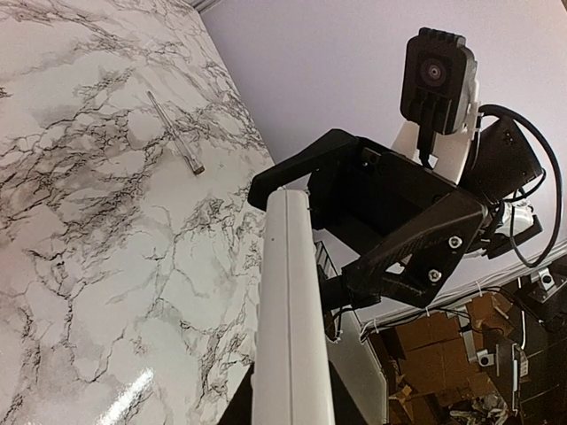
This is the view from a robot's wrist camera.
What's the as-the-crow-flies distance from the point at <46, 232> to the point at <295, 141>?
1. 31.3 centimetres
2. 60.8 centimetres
2
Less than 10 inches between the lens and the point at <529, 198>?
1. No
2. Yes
1
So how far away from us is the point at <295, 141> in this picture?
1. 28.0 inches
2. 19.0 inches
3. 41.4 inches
1
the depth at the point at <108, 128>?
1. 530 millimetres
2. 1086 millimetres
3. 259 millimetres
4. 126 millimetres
3
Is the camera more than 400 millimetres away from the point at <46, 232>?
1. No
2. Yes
1
